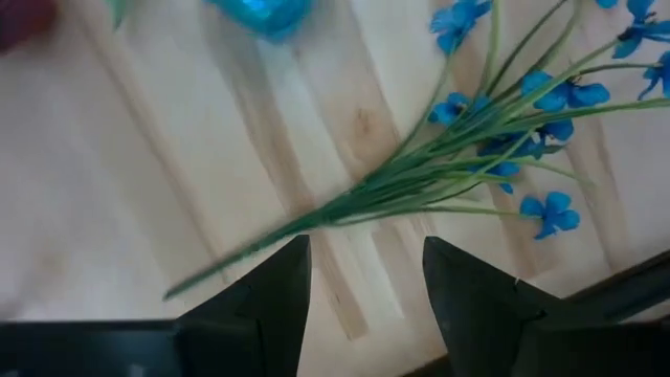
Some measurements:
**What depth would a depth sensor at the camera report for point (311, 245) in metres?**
I'd say 0.234 m.

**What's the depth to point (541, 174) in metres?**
I'd estimate 0.253 m.

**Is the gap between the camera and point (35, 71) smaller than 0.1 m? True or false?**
False

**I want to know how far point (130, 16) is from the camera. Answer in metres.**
Close to 0.204 m.

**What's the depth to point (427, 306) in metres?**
Somewhere near 0.251 m.

